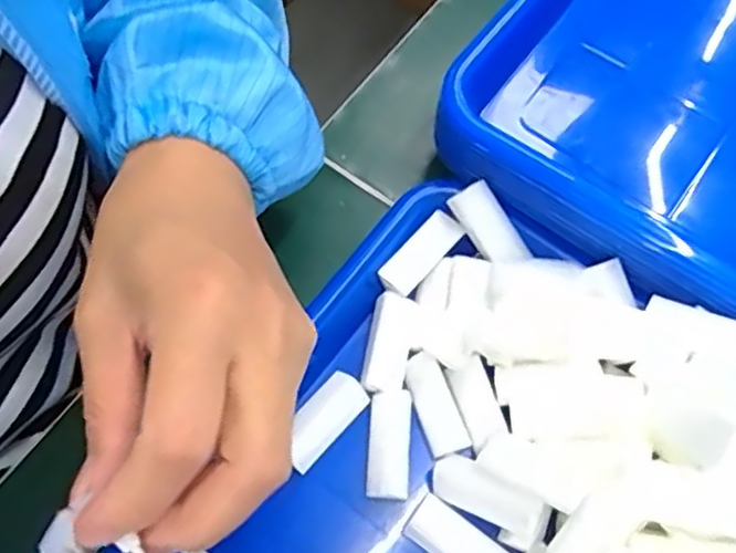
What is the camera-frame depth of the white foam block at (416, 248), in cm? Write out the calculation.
Edge pixels: (453, 218), (386, 288)
Actual span across the line of sight ≈ 4.7 cm
Span in pixels = √((453 − 386)² + (288 − 218)²) = 97 px
Focal length ≈ 710 px
Distance = focal length × actual span / span in pixels = 710 × 4.7 / 97 = 34.4 cm
